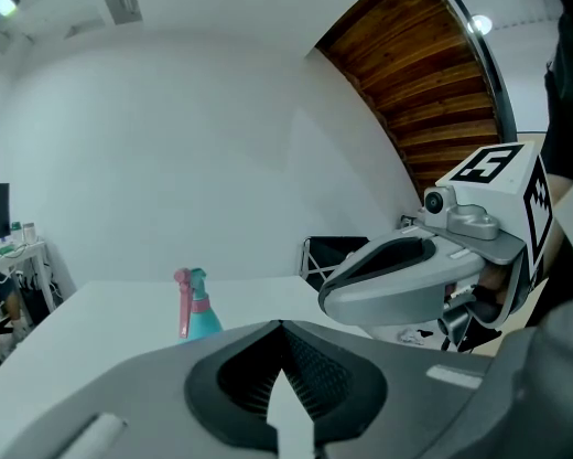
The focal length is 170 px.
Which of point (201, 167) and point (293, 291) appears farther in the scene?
point (201, 167)

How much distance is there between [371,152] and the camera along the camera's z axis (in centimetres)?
162.7

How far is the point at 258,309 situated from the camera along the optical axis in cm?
40.7

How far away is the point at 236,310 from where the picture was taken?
0.389m

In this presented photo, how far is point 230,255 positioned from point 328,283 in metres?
1.197

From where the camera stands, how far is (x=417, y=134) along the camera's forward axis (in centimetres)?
150.8

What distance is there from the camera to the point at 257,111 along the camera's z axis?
3.636ft

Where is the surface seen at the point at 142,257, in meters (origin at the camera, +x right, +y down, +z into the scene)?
(-1.015, 0.187, 0.940)

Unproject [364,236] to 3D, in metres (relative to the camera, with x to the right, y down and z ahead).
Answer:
(0.860, 0.073, 1.749)

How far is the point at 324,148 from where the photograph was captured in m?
1.387

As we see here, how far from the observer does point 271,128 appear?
1176 mm

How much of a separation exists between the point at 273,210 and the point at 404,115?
5.848 feet

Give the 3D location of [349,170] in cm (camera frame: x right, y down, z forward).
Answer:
(61.7, -57.9, 153.5)

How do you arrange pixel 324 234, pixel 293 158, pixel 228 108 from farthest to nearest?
pixel 324 234, pixel 293 158, pixel 228 108

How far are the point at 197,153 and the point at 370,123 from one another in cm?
175.5

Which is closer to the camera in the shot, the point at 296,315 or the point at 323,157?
the point at 296,315

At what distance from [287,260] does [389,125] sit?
75.90 inches

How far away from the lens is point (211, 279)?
117.3 centimetres

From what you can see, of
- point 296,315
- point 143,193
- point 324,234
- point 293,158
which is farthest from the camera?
point 324,234

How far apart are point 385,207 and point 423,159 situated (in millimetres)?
833

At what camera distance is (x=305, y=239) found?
4.698 feet

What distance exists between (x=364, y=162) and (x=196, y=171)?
1.557 meters

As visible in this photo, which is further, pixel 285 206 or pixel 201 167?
pixel 285 206
